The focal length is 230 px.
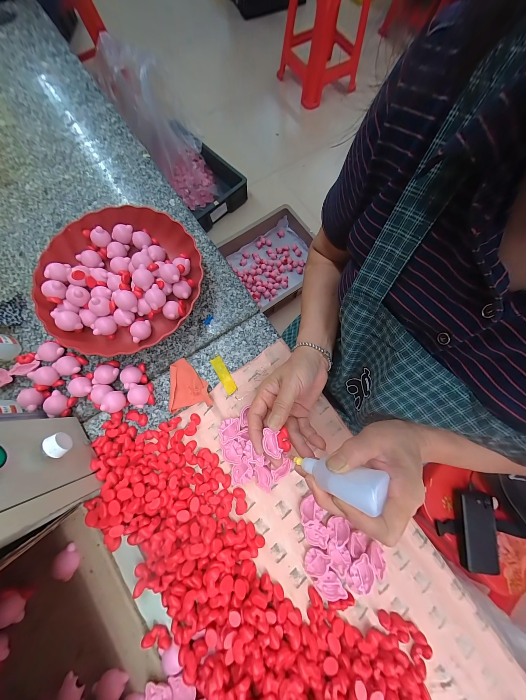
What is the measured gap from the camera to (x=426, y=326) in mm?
221

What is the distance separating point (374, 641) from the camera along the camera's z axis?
0.274 m

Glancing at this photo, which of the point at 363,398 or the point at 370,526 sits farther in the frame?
the point at 363,398

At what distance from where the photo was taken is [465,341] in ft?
0.654

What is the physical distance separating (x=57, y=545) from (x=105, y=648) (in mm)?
128

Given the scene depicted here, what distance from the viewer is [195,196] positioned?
134.7 cm

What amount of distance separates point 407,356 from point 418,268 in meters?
0.084

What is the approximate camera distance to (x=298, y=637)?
269mm

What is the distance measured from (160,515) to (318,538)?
20.7cm

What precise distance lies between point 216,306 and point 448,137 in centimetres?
32.1

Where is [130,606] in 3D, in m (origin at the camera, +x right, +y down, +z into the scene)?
(-0.159, 0.310, 0.281)

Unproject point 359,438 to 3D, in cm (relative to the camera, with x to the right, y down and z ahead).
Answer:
(9.4, 8.6, 22.6)

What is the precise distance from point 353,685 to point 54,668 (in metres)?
0.335

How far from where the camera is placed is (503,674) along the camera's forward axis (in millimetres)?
286

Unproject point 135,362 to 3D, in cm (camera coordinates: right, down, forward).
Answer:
(-20.5, 2.0, 37.4)

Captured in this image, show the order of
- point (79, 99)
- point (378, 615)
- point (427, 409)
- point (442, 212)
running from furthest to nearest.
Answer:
1. point (79, 99)
2. point (378, 615)
3. point (427, 409)
4. point (442, 212)

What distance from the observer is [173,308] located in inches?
14.36

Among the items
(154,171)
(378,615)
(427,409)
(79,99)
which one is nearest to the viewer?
(427,409)

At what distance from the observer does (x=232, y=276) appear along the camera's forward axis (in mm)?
408

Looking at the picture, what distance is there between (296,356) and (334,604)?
30.4cm

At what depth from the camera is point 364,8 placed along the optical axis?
1349 mm

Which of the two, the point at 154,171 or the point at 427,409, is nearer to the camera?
the point at 427,409

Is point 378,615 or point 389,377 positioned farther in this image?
point 378,615
